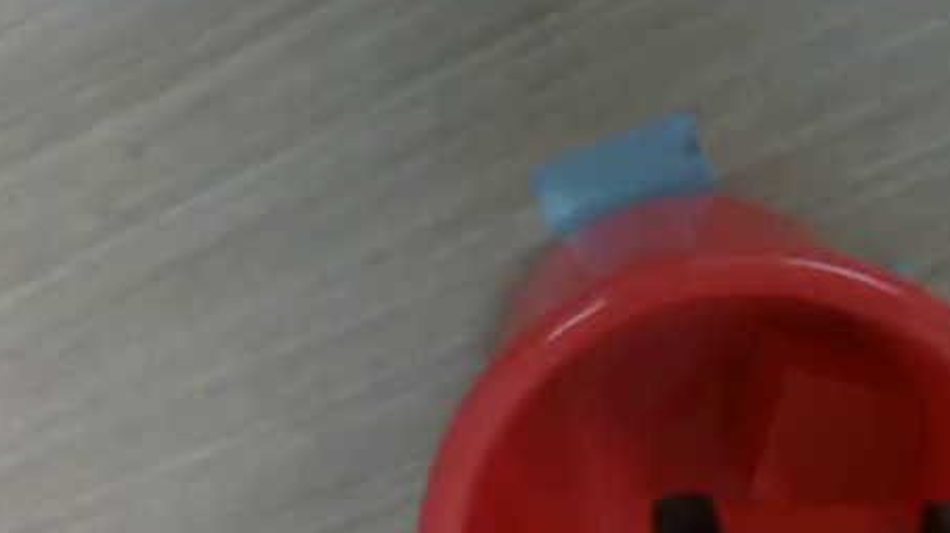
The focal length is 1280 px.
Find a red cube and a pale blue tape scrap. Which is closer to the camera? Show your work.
Red cube: pixel (839, 435), depth ≈ 22.5 cm
Pale blue tape scrap: pixel (619, 173), depth ≈ 25.2 cm
Compare the depths: 22.5 < 25.2
Closer to the camera: red cube
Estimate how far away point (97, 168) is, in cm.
24.9
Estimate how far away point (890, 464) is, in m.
0.227
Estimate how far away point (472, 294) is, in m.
0.256
